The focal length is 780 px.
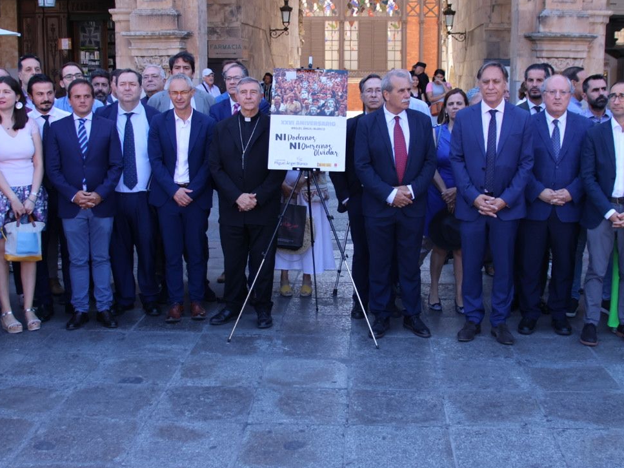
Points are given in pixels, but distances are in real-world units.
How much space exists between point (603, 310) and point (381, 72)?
2908 cm

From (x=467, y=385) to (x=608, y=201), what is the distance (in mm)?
1714

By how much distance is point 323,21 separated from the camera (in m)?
34.5

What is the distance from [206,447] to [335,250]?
4826mm

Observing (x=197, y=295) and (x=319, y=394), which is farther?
(x=197, y=295)

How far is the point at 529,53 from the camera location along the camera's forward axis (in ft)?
39.9

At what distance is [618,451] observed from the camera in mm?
3975

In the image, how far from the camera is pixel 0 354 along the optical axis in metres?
5.39

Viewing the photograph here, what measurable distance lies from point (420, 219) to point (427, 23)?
1203 inches

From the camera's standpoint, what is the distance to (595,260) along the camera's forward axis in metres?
5.58

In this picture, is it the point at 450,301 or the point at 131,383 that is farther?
the point at 450,301

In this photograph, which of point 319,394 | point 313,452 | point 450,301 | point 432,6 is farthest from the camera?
point 432,6

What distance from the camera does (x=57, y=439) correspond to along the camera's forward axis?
4.14 metres

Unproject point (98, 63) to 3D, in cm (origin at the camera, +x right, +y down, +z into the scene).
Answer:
(-456, -364, 1659)

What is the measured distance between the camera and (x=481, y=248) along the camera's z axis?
5666 mm

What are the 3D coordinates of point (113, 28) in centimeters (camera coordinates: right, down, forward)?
(-423, -437, 1650)

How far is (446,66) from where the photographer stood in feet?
98.9

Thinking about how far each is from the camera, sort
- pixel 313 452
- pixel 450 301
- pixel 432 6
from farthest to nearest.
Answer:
pixel 432 6 > pixel 450 301 > pixel 313 452

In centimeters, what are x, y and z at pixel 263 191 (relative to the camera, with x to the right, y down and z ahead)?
(-36, -32, 577)

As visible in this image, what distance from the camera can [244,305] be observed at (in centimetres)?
575

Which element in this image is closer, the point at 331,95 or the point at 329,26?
the point at 331,95

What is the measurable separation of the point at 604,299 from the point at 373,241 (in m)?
1.96

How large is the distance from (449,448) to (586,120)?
284 centimetres
